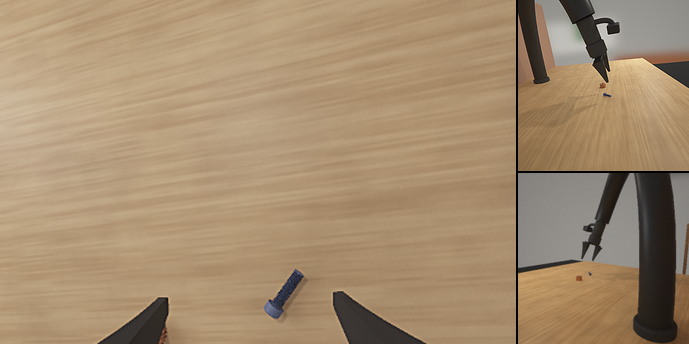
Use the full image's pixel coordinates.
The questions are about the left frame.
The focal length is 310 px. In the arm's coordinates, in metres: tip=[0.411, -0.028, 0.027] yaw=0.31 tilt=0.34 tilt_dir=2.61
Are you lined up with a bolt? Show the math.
Bolt: at (283, 295)
Where the gripper would land: (274, 275)
Error right in the picture ≈ 0.007 m
Error up in the picture ≈ -0.012 m
Picture right, in the arm's axes = (cos(yaw), sin(yaw)) = (cos(0.31), sin(0.31)) = (0.952, 0.305)
Picture up, in the arm's axes = (-sin(yaw), cos(yaw)) = (-0.305, 0.952)
Move = error right × picture right + error up × picture up = 0.007 × (0.952, 0.305) + (-0.012) × (-0.305, 0.952) = (0.010, -0.009) m
Target = tip + move = (0.411, -0.028) + (0.010, -0.009) = (0.421, -0.037) m
Distance to move = √(0.010² + (-0.009)²) = 0.013 m
Lined up (within 0.02 m)? 0.013 < 0.02, so yes
